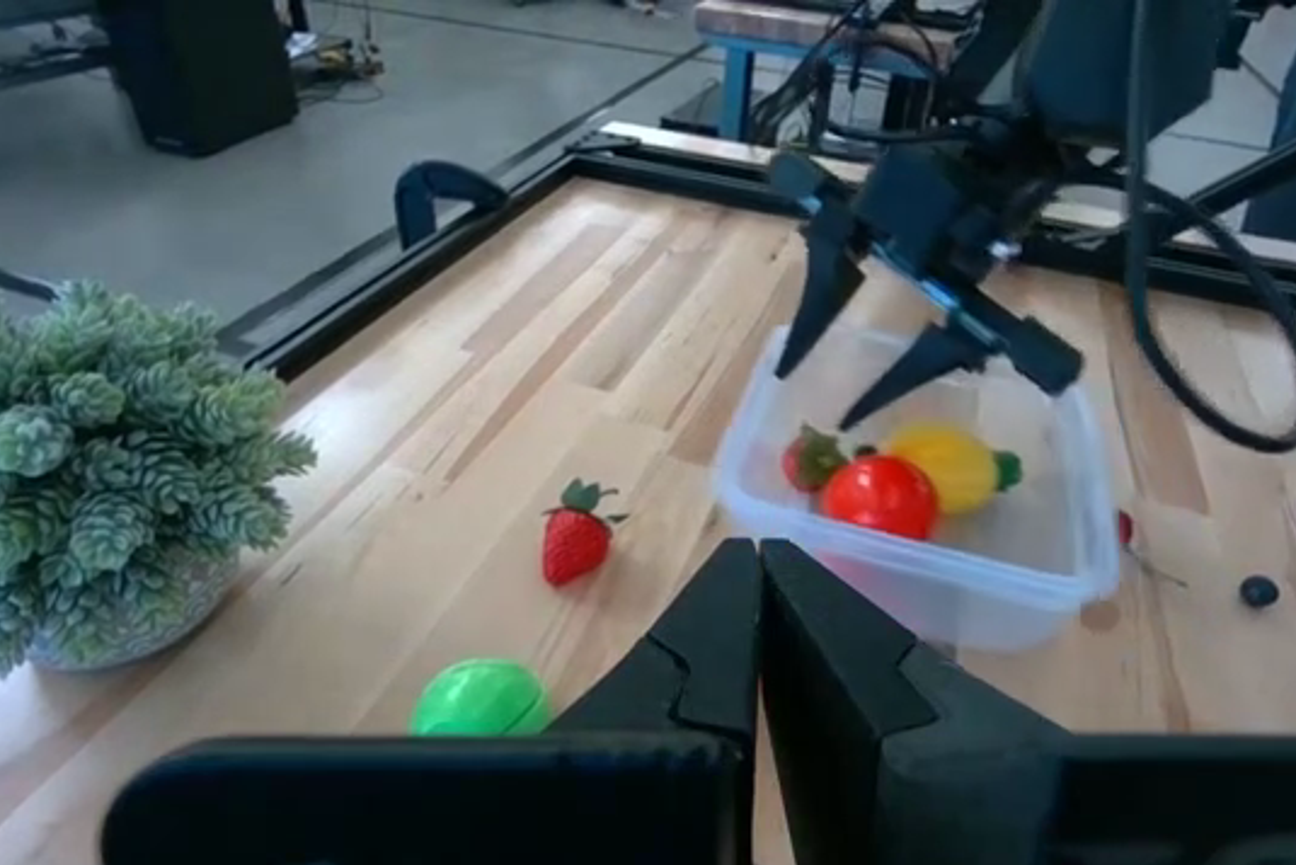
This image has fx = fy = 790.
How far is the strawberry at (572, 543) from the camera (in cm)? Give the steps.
True size ≈ 5.3 cm
Endpoints: (552, 584), (600, 489)
Size in the image = √((600 - 552)² + (584 - 489)²) = 106 px
Depth = focal length · true size / size in the image = 790 · 5.3 / 106 = 39.5 cm
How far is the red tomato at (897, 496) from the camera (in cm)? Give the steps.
True size ≈ 5.2 cm
Endpoints: (831, 479), (936, 507)
Size in the image = √((936 - 831)² + (507 - 479)²) = 109 px
Depth = focal length · true size / size in the image = 790 · 5.2 / 109 = 37.7 cm
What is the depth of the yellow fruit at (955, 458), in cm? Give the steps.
True size ≈ 5.2 cm
Endpoints: (922, 424), (993, 498)
Size in the image = √((993 - 922)² + (498 - 424)²) = 103 px
Depth = focal length · true size / size in the image = 790 · 5.2 / 103 = 39.9 cm
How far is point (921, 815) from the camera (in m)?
0.05
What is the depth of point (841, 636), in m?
0.07
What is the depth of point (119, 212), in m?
2.66
